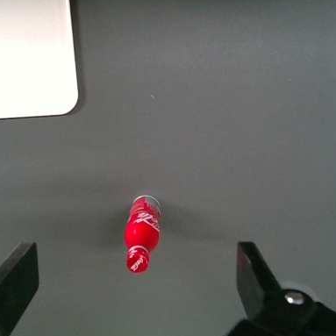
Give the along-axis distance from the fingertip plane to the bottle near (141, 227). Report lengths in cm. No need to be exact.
Only counting the approach direction, the bottle near (141, 227) is forward of the fingertip plane by 31 cm.
